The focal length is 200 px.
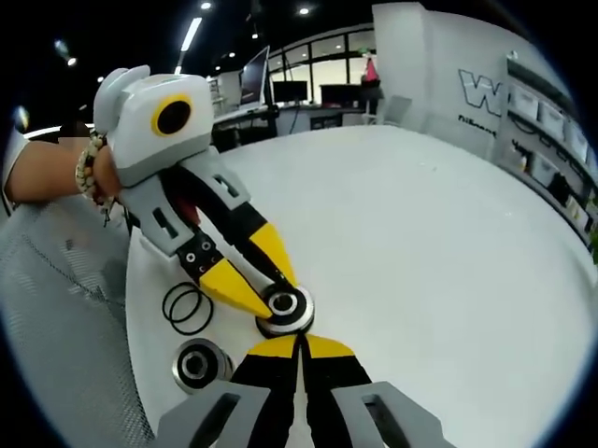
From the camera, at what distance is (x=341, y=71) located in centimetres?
238.1

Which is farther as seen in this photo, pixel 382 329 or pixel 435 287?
pixel 435 287

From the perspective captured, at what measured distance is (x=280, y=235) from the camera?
0.21 meters

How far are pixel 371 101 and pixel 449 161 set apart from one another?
76.85 inches

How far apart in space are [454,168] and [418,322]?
498mm

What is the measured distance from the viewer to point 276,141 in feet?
1.85

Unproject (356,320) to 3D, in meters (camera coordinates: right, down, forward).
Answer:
(0.041, 0.063, 0.133)

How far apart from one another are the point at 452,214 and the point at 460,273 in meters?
0.12

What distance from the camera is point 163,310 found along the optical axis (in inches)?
5.43

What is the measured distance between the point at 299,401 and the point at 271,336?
4.9 centimetres

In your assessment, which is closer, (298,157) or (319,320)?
(319,320)

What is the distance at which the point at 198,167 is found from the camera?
0.13 meters

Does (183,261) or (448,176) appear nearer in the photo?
(183,261)

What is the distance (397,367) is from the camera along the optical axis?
101 mm

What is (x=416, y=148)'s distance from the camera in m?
0.51

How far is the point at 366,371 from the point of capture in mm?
103

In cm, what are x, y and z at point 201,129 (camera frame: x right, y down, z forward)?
(-6.8, -7.2, 10.7)
